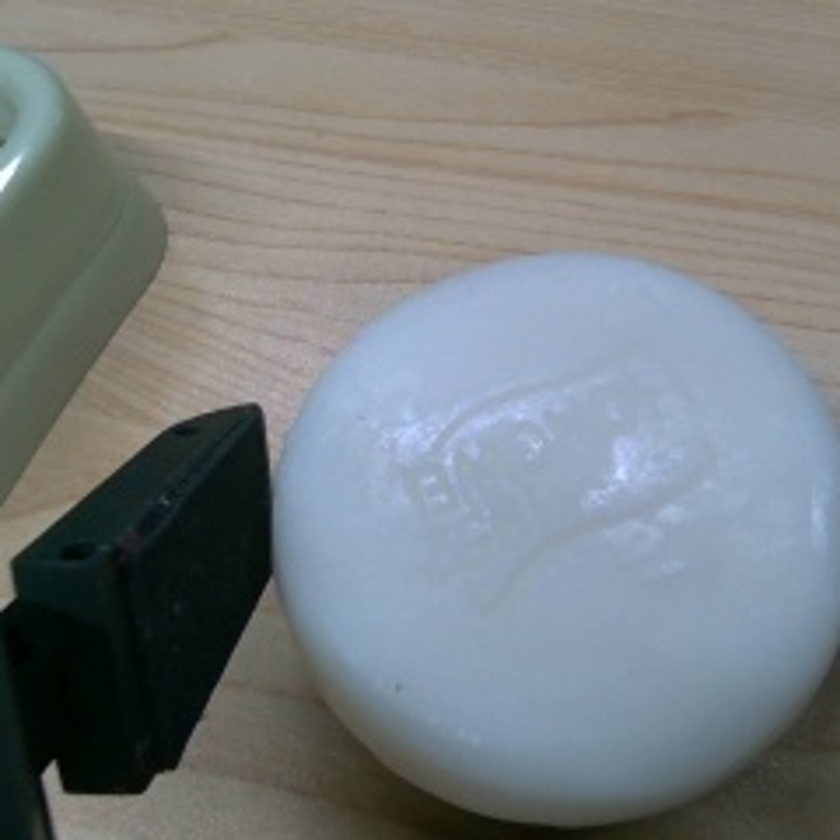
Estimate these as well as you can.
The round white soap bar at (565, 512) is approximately 0.061 meters in width.
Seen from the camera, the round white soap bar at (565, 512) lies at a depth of 0.077 meters.
